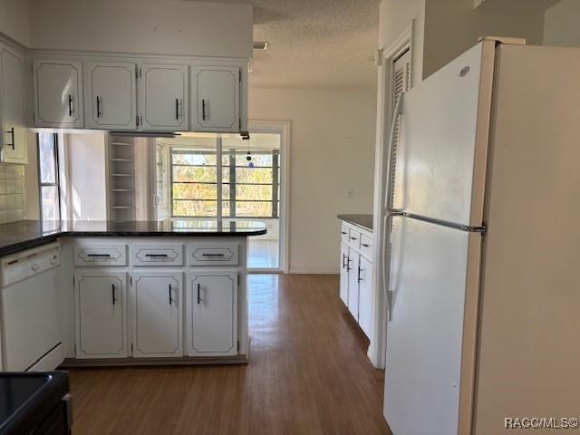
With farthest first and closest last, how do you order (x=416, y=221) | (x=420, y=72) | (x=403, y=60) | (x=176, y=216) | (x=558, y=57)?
(x=176, y=216) → (x=403, y=60) → (x=420, y=72) → (x=416, y=221) → (x=558, y=57)

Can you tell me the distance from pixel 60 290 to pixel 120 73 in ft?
5.29

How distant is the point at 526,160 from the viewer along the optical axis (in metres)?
1.12

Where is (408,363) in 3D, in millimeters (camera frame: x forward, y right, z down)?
(1622, 510, 632)

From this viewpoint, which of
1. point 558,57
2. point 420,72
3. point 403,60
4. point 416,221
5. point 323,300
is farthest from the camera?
point 323,300

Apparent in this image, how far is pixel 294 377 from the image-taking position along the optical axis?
8.26ft

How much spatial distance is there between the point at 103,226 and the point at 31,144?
1.41m

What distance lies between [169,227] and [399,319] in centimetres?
175

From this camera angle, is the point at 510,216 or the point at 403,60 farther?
the point at 403,60

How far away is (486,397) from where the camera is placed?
3.99 ft

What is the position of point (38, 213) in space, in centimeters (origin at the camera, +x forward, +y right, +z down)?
(350, -234, -4)

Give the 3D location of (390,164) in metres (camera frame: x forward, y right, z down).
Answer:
(1.69, 0.45, -0.24)

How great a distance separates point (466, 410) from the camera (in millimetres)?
1221

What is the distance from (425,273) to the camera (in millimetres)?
1444

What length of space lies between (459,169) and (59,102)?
2.85m

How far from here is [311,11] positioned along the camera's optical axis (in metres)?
2.83

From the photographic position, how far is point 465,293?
1188 mm

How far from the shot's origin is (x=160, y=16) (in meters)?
2.80

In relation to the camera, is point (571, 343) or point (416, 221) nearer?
point (571, 343)

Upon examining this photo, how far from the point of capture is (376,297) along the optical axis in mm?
2754

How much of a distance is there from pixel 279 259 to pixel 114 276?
309 cm

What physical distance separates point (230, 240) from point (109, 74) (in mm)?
1562

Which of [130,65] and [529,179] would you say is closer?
[529,179]
